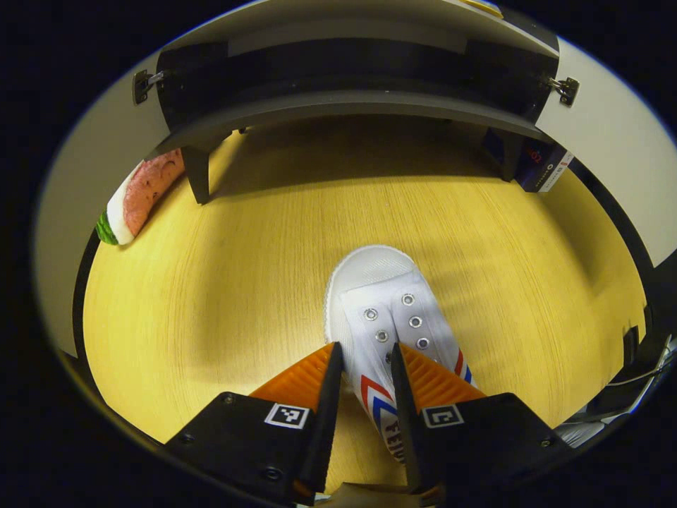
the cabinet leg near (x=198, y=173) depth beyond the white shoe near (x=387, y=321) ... 11.5 cm
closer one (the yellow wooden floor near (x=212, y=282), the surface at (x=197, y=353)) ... the surface at (x=197, y=353)
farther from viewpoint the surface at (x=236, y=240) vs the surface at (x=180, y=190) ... the surface at (x=180, y=190)
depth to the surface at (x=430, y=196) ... 28.1 cm
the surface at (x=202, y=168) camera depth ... 25.7 cm
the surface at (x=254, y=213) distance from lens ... 28.1 cm
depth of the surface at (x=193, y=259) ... 25.0 cm
